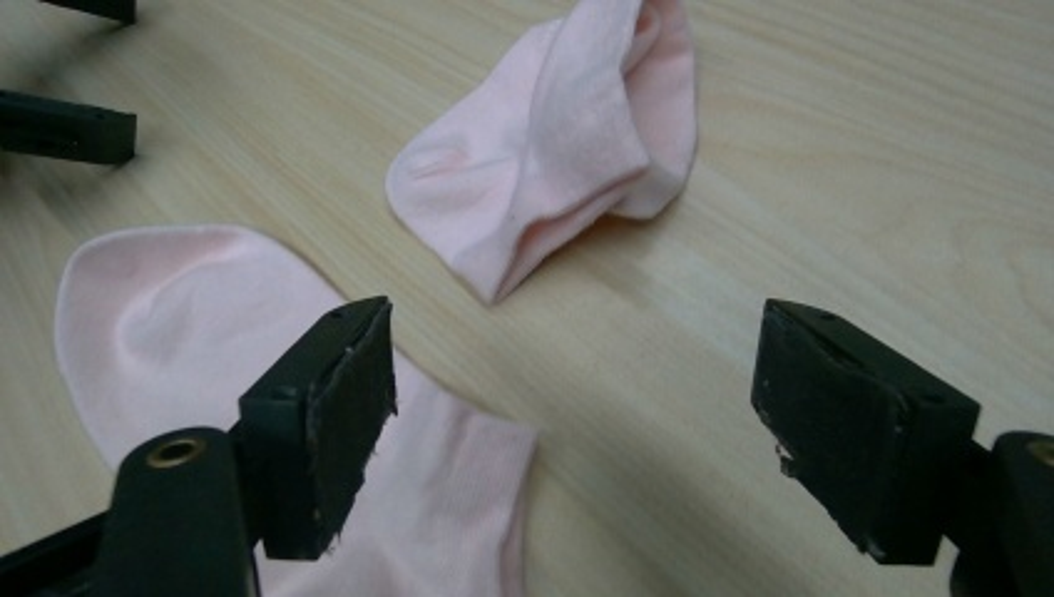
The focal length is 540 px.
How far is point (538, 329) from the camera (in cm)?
15.9
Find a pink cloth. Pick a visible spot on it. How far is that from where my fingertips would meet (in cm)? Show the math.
Where the fingertips would meet: pixel (568, 329), depth: about 11.2 cm
Pink cloth: pixel (560, 148), depth: about 14.9 cm
Forward = object depth - fingertip depth = 14.9 - 11.2 = 3.7 cm
Right of the fingertips: about 0.1 cm
Down from the fingertips: about -4.8 cm
Total distance = sqrt(forward^2 + right^2 + down^2) = sqrt(3.7^2 + 0.1^2 + (-4.8)^2) = 6.1 cm
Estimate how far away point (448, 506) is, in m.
0.14
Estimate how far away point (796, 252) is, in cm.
15.3
